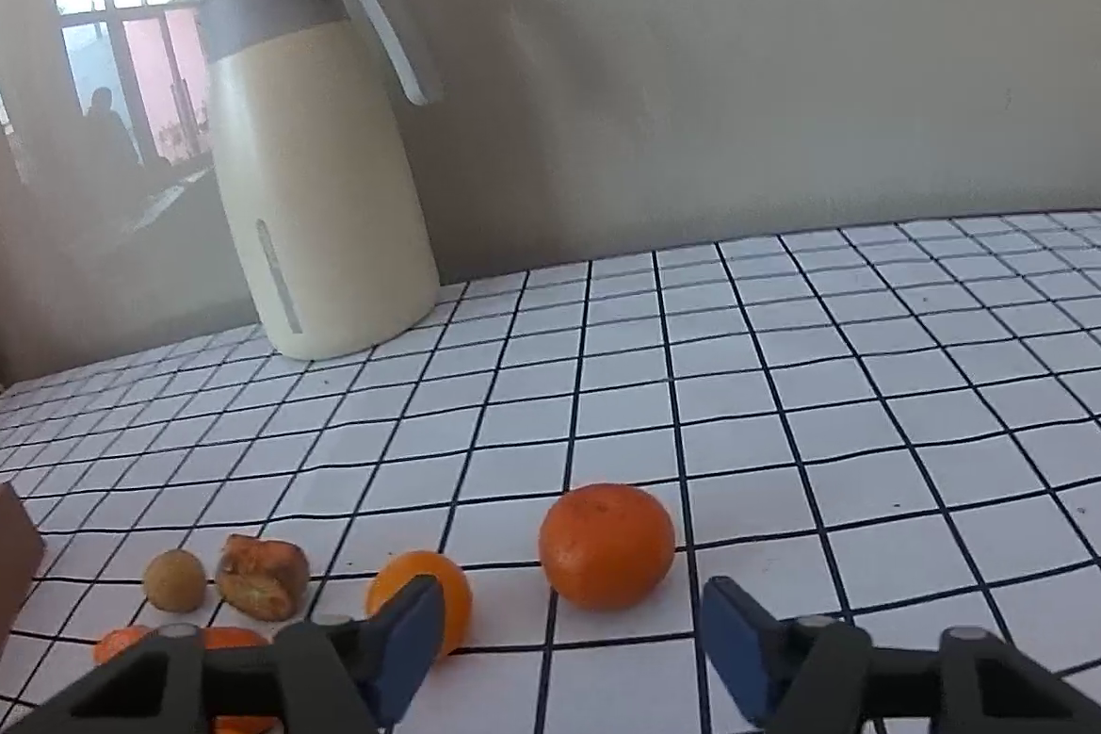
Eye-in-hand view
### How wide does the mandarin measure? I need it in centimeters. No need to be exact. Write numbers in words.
Four centimetres

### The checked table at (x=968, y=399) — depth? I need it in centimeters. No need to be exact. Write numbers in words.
Twenty-eight centimetres

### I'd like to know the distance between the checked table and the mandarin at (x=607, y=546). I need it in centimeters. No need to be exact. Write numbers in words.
Nineteen centimetres

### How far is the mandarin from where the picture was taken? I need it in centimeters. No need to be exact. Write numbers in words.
Twenty-one centimetres

